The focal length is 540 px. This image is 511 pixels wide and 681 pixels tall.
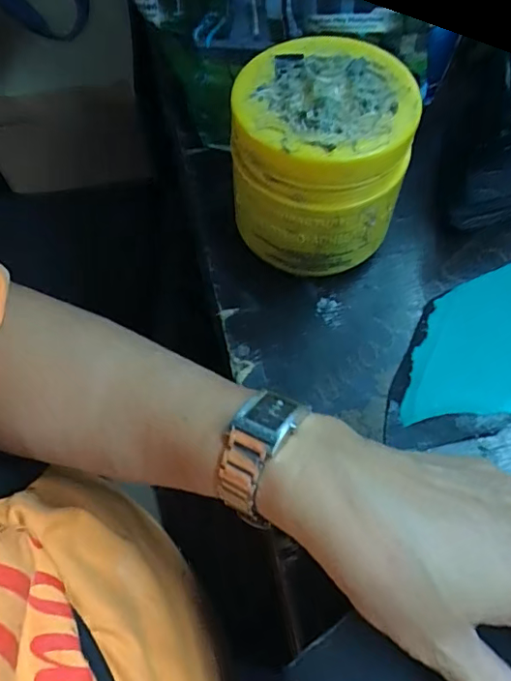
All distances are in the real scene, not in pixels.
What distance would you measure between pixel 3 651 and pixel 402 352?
23.0 cm

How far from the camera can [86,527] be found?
0.278 metres

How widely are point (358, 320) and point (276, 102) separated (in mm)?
128

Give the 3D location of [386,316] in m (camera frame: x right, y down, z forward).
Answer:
(0.076, -0.014, 0.314)

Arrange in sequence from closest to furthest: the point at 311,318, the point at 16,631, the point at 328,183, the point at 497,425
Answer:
the point at 16,631 → the point at 328,183 → the point at 497,425 → the point at 311,318

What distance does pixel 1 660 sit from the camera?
0.527 ft

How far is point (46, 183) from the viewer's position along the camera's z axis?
773 millimetres

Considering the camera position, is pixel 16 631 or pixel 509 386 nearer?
pixel 16 631

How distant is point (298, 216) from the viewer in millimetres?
270

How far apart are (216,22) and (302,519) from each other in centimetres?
28.4

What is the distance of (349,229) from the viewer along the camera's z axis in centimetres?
28.2

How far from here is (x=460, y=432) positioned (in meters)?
0.282

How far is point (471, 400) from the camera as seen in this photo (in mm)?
289

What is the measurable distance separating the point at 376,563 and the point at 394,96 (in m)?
0.206

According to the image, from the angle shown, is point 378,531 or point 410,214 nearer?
point 378,531

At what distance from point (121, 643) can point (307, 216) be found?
0.709 feet

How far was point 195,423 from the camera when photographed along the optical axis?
0.219m

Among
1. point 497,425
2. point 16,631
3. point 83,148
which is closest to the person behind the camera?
point 16,631

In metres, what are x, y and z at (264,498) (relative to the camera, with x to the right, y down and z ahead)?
(0.003, 0.059, 0.203)

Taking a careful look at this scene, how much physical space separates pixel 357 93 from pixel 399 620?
22.4 cm

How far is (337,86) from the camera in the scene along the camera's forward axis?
0.842 feet

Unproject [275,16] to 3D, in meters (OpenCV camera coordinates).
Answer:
(0.011, -0.180, 0.302)

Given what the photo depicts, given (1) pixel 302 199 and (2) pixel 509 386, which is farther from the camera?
(2) pixel 509 386
